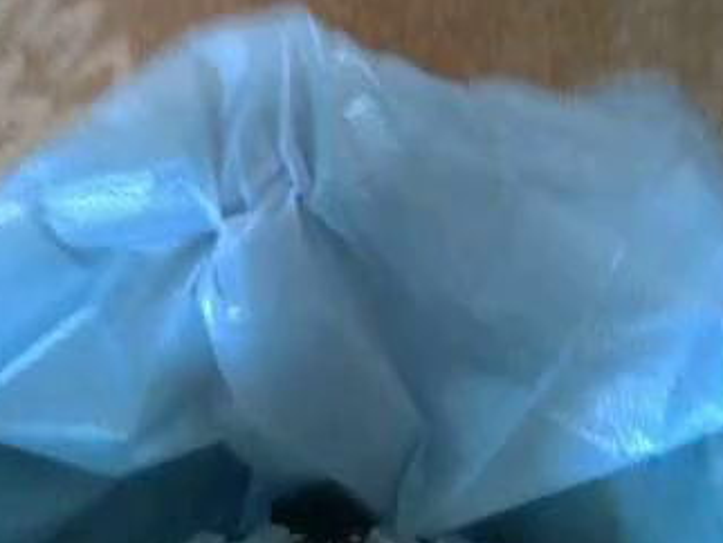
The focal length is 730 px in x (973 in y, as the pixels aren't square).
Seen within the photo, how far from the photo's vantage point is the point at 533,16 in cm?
45.6

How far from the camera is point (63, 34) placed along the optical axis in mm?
472

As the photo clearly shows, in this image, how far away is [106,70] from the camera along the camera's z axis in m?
0.463

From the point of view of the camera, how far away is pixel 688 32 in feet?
1.455

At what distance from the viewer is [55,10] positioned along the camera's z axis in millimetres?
480
